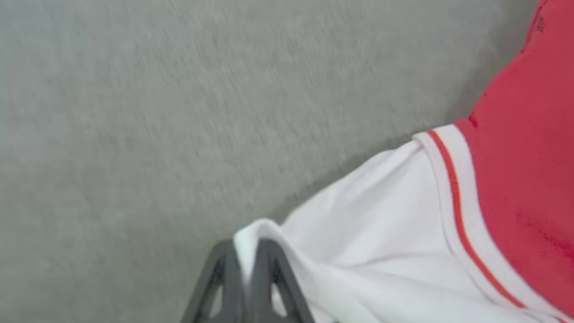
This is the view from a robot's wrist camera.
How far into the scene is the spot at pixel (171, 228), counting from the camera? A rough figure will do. 21 cm
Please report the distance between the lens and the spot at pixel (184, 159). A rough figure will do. 22 cm
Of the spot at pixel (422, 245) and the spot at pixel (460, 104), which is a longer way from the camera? the spot at pixel (460, 104)
